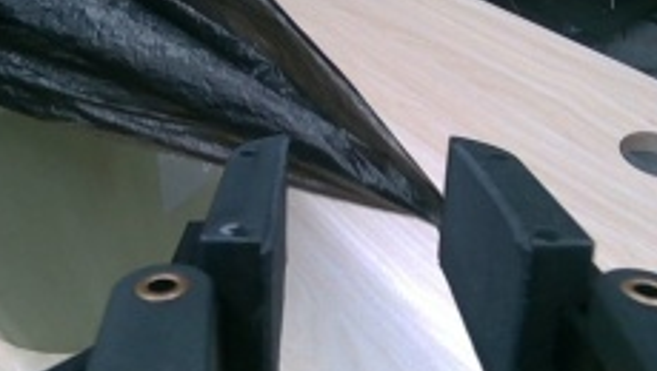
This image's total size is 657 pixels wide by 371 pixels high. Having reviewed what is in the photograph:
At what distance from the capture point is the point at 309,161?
16.8cm

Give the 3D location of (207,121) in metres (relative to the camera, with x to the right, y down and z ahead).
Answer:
(-0.035, -0.019, 0.176)

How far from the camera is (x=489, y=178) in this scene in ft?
0.29

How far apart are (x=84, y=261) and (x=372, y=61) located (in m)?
0.33

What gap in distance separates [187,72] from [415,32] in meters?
0.42

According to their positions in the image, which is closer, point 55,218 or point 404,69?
point 55,218

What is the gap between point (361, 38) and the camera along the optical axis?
560 millimetres

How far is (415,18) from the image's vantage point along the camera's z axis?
0.58 m

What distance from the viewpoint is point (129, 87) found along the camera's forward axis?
0.583 ft

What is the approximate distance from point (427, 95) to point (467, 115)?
0.125ft

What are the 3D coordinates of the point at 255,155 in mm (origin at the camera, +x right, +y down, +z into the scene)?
(-11, -5, 96)

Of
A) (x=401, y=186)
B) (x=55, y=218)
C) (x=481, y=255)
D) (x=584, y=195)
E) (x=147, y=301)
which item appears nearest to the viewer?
(x=147, y=301)

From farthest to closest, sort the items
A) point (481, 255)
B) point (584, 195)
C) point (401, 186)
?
point (584, 195)
point (401, 186)
point (481, 255)

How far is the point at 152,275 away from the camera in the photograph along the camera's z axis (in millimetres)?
70

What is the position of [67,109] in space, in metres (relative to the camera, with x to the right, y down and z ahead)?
(-0.078, -0.023, 0.180)

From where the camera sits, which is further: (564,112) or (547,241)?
(564,112)

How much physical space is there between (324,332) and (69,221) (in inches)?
5.86

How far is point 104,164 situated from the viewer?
24.2 centimetres

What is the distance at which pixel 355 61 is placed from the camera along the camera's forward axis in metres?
0.53

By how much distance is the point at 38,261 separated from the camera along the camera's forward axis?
26.7 centimetres

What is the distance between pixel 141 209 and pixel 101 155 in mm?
39

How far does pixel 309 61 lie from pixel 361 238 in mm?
226

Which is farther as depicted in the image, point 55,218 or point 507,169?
point 55,218
